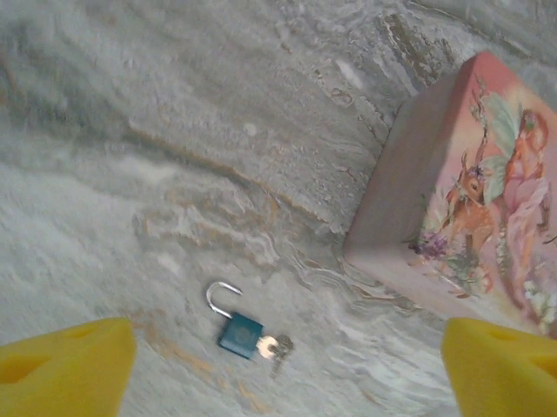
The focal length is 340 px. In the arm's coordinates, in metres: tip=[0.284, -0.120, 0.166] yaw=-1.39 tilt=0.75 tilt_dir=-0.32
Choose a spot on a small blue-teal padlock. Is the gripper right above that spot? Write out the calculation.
Small blue-teal padlock: pixel (241, 335)
Where the gripper would land: (195, 301)
Error right in the picture ≈ 0.030 m
Error up in the picture ≈ -0.023 m
Picture right, in the arm's axes = (cos(yaw), sin(yaw)) = (cos(-1.39), sin(-1.39)) = (0.180, -0.984)
Picture up, in the arm's axes = (-sin(yaw), cos(yaw)) = (0.984, 0.180)
Move = error right × picture right + error up × picture up = 0.030 × (0.180, -0.984) + (-0.023) × (0.984, 0.180) = (-0.017, -0.034) m
Target = tip + move = (0.284, -0.120) + (-0.017, -0.034) = (0.267, -0.154) m
Length of the move = √((-0.017)² + (-0.034)²) = 0.038 m
Lined up (within 0.02 m)? 0.038 ≥ 0.02, so no
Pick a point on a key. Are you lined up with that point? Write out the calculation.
Key: pixel (274, 348)
Where the gripper would land: (195, 301)
Error right in the picture ≈ 0.058 m
Error up in the picture ≈ -0.035 m
Picture right, in the arm's axes = (cos(yaw), sin(yaw)) = (cos(-1.39), sin(-1.39)) = (0.180, -0.984)
Picture up, in the arm's axes = (-sin(yaw), cos(yaw)) = (0.984, 0.180)
Move = error right × picture right + error up × picture up = 0.058 × (0.180, -0.984) + (-0.035) × (0.984, 0.180) = (-0.024, -0.063) m
Target = tip + move = (0.284, -0.120) + (-0.024, -0.063) = (0.260, -0.183) m
Length of the move = √((-0.024)² + (-0.063)²) = 0.067 m
Lined up (within 0.02 m)? 0.067 ≥ 0.02, so no
